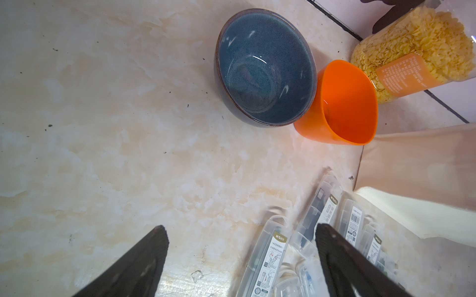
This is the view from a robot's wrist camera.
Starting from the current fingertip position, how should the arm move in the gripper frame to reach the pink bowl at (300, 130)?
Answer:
Pink bowl not found
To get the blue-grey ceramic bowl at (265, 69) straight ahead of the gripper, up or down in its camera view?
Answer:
Up
